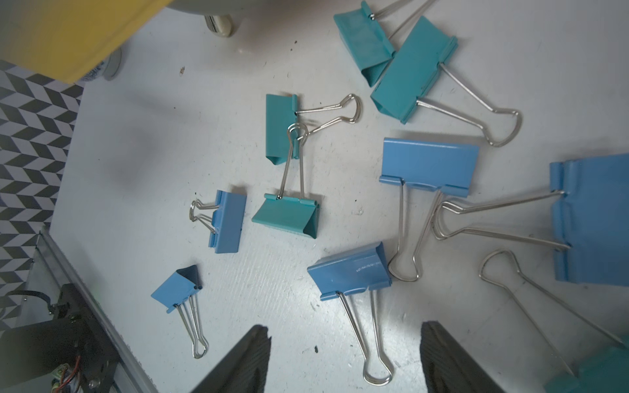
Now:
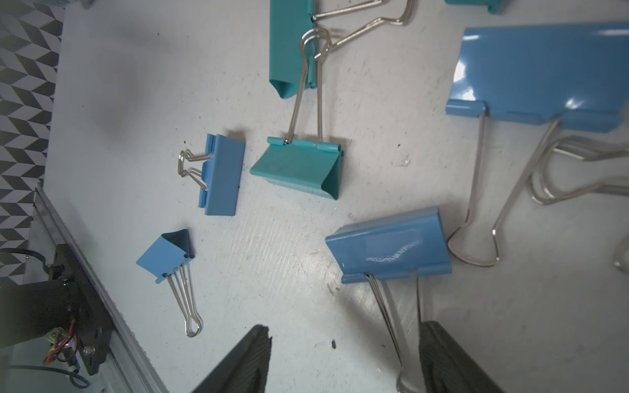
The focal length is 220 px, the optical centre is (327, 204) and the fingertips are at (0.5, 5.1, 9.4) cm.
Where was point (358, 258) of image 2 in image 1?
[332, 280]
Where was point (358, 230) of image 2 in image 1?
[331, 260]
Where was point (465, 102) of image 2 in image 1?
[390, 177]
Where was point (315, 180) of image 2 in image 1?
[299, 226]
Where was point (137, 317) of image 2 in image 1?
[145, 347]
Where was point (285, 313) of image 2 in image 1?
[278, 328]
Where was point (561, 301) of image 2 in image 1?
[455, 301]
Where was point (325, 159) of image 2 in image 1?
[306, 210]
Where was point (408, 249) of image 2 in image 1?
[364, 271]
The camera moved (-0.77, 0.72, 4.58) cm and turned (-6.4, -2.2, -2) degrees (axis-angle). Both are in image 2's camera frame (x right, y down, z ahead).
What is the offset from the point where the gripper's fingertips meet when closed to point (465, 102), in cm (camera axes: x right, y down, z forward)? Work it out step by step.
Match in image 1: (390, 177)
Lens distortion: small
Corrected for the turn = (390, 177) rotated by (6.4, 2.2, 2) degrees = (402, 154)
Parallax in x = 402 - 465 = -63 px
Pixels from centre = 402 - 327 = 75 px
Depth = (focal length · move right - pixels from centre · move ahead) / parallax = (220 · (-0.77) - 75 · 4.58) / (-63) = (-169.4 - 343.5) / (-63) = -512.9 / (-63) = 8.1 cm
Right of the camera ≈ 5.1 cm
Down from the camera ≈ -3.5 cm
Offset = (right, down, depth) - fingertips = (5.1, -3.5, 8.1) - (0.5, 5.1, 9.4) = (4.6, -8.6, -1.3) cm
If I closed now, would that point be between the fingertips? no
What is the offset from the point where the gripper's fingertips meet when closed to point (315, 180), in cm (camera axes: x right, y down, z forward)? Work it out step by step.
Match in image 1: (299, 226)
Lens distortion: small, but non-square pixels can throw off triangulation
Depth by eye ≈ 10.5 cm
Right of the camera = (x - centre x) · depth / focal length = (315 - 327) · 10.5 / 220 = -0.6 cm
Down from the camera = (y - centre y) · depth / focal length = (180 - 204) · 10.5 / 220 = -1.1 cm
Offset = (right, down, depth) - fingertips = (-0.6, -1.1, 10.5) - (0.5, 5.1, 9.4) = (-1.1, -6.2, 1.1) cm
If I closed now, would that point be between the fingertips? no
